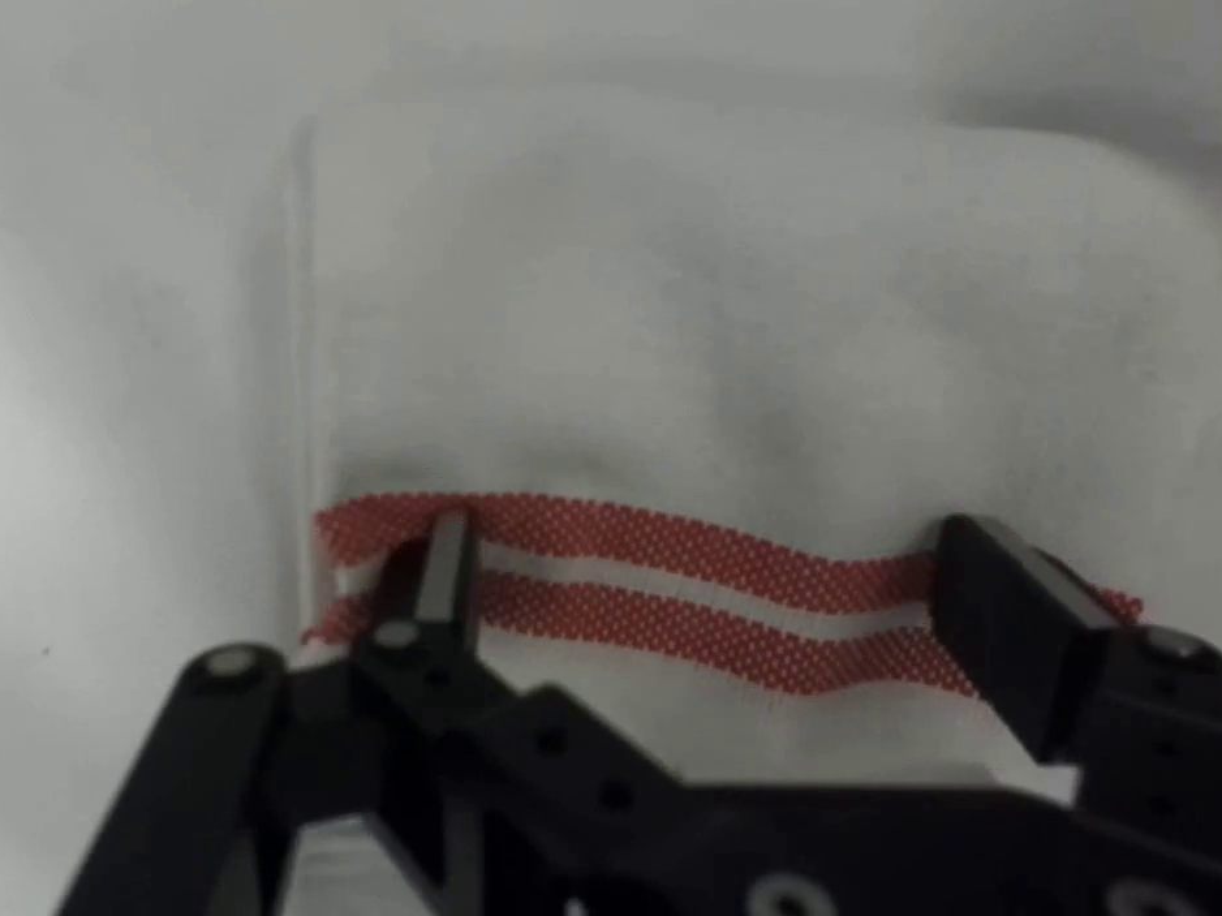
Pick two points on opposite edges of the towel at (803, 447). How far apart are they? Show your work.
True size: about 15.5 cm
Opposite edges: (288, 399), (1195, 484)
Apparent size = sqrt((1195 - 288)^2 + (484 - 399)^2) = 911 px
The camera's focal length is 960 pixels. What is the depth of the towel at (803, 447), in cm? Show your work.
Distance from the camera = focal length * true size / apparent size = 960 * 15.5 / 911 = 16.3 cm
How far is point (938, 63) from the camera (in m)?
0.15
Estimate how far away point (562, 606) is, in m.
0.17
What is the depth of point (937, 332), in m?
0.15
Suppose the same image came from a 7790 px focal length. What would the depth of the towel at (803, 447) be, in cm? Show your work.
Distance from the camera = focal length * true size / apparent size = 7790 * 15.5 / 911 = 132.5 cm
